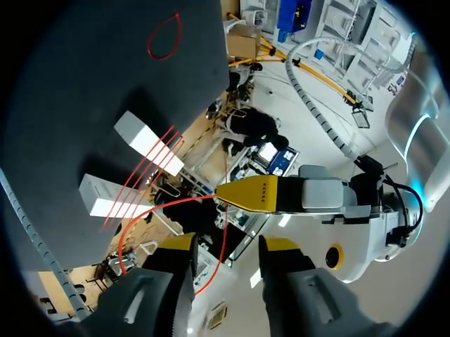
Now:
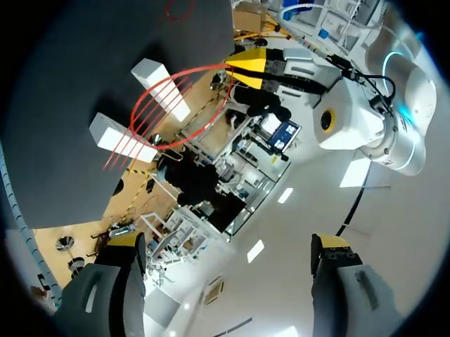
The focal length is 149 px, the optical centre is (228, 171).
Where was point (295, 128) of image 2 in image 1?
[293, 154]
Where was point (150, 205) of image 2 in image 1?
[149, 234]
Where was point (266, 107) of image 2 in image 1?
[263, 137]
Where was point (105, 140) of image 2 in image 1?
[96, 209]
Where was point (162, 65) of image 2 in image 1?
[146, 126]
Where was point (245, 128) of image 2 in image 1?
[243, 159]
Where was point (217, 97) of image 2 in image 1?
[213, 127]
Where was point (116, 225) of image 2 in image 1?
[115, 253]
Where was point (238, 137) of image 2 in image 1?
[236, 168]
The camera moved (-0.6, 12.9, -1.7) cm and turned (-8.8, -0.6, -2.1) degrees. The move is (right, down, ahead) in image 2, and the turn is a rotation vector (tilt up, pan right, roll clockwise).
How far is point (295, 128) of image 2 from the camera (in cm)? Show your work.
Same point in image 1: (293, 154)
Lens distortion: too large to triangulate
Depth by eye ~ 236.3 cm
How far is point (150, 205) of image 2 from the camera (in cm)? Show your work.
Same point in image 1: (149, 234)
Lens distortion: too large to triangulate
Depth by eye ~ 283.7 cm
